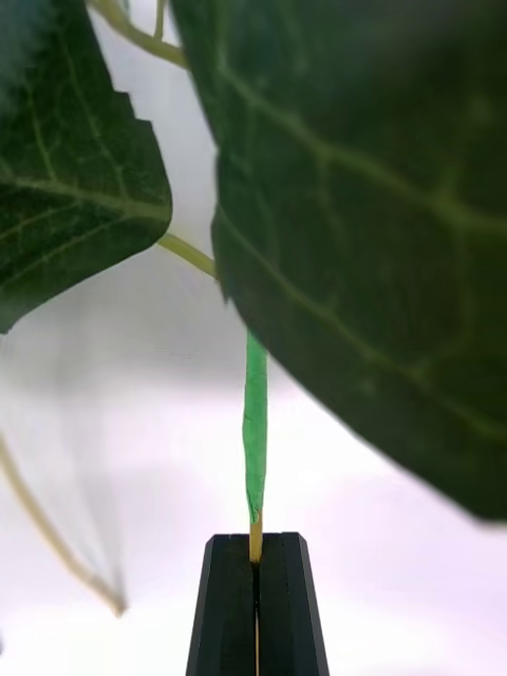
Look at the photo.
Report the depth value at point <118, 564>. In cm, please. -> Estimated at 21.3 centimetres.
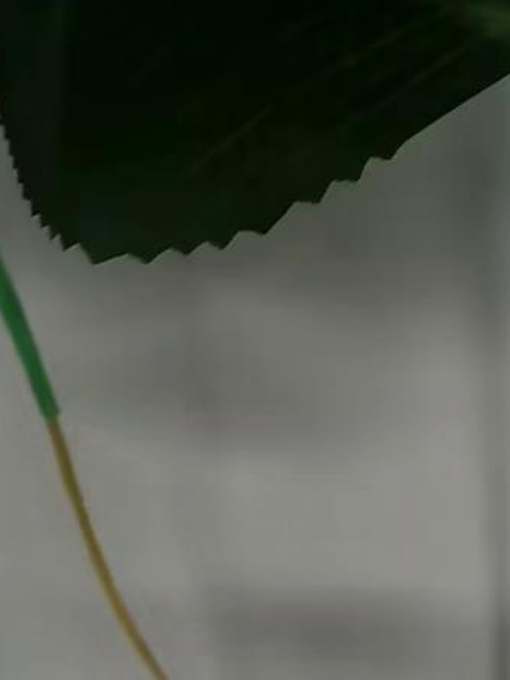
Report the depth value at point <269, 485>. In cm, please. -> Estimated at 14.6 centimetres.
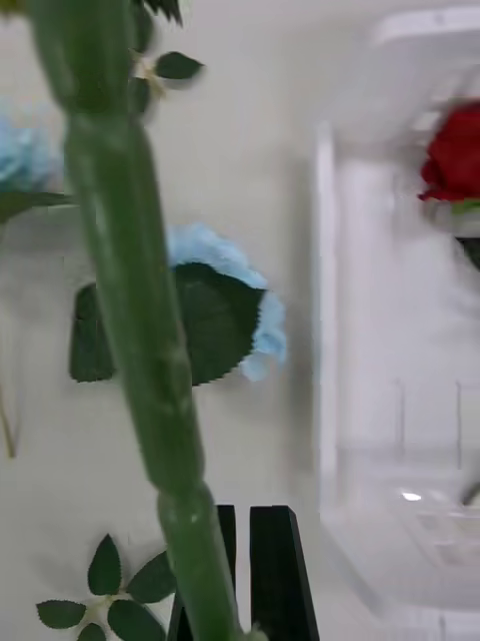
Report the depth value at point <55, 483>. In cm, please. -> Estimated at 38.4 centimetres.
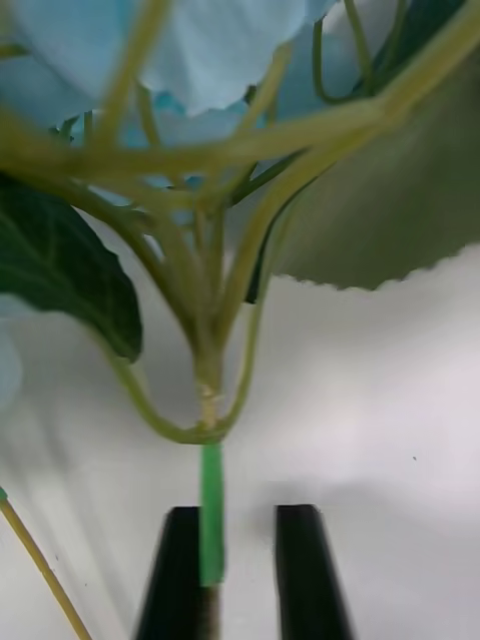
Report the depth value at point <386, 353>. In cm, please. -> Estimated at 10.6 centimetres.
